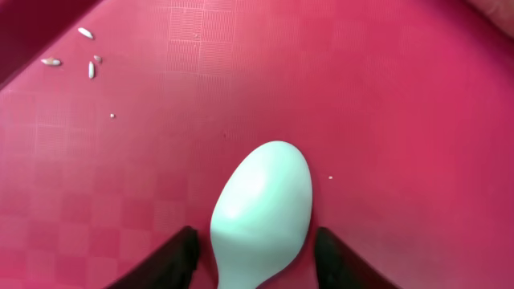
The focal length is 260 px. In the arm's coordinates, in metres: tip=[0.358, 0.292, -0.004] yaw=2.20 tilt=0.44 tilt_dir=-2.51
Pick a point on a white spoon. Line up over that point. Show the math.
White spoon: at (261, 213)
Where the gripper would land: (253, 239)
Error right in the picture ≈ 0.003 m
Error up in the picture ≈ 0.010 m
Picture right, in the arm's axes = (cos(yaw), sin(yaw)) = (cos(2.20), sin(2.20)) = (-0.589, 0.808)
Picture up, in the arm's axes = (-sin(yaw), cos(yaw)) = (-0.808, -0.589)
Move = error right × picture right + error up × picture up = 0.003 × (-0.589, 0.808) + 0.010 × (-0.808, -0.589) = (-0.010, -0.003) m
Target = tip + move = (0.358, 0.292) + (-0.010, -0.003) = (0.348, 0.289) m
Distance to move = √((-0.010)² + (-0.003)²) = 0.010 m
Lined up to begin with (within 0.02 m)? 0.010 < 0.02, so yes
